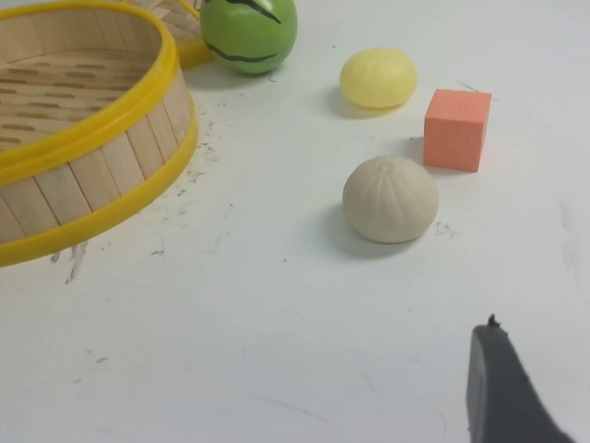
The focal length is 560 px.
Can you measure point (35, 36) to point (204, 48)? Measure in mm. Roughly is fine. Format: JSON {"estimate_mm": 129}
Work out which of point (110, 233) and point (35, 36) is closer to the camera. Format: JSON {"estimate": "point (110, 233)"}
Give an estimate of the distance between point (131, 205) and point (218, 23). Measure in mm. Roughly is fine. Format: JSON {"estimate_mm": 164}
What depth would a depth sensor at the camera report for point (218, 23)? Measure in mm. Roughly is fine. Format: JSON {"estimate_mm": 426}
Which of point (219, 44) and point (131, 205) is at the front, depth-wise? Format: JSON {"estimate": "point (131, 205)"}
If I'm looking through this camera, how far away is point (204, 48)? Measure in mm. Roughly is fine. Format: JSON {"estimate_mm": 478}
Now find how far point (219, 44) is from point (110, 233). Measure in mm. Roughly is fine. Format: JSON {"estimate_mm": 178}
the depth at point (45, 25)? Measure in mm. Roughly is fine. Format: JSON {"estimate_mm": 455}
